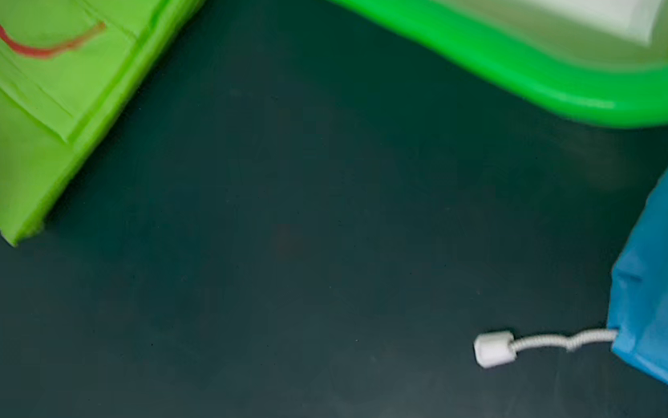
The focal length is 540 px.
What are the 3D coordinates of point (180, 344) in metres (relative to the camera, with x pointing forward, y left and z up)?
(0.332, 0.082, -0.073)

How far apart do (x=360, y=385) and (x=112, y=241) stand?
0.624 feet

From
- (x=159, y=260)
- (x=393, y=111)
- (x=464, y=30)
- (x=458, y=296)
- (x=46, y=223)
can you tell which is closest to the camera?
(x=464, y=30)

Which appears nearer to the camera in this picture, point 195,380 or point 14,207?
point 195,380

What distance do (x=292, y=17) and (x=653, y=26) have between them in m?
0.232

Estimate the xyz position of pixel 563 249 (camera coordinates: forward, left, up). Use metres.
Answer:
(0.237, -0.109, -0.018)

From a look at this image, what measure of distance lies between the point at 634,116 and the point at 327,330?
189 mm

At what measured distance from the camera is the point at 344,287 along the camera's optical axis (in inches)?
11.40

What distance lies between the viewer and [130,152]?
39.0 cm

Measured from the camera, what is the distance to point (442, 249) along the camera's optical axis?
0.268 metres

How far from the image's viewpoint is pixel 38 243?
0.408m

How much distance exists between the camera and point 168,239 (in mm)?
356

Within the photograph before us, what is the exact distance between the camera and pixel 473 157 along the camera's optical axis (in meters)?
0.272

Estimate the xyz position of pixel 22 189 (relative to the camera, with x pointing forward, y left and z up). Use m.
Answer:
(0.393, 0.184, 0.009)

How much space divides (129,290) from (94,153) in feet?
0.317

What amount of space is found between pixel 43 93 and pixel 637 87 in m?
0.370

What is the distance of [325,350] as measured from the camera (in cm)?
28.6

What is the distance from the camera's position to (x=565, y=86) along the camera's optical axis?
0.511 ft

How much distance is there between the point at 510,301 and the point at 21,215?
30.6 centimetres

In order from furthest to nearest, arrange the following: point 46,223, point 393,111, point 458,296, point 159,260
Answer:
point 46,223 → point 159,260 → point 393,111 → point 458,296

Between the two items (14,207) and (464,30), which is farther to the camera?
(14,207)

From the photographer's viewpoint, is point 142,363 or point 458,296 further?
point 142,363

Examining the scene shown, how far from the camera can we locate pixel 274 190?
1.076 ft
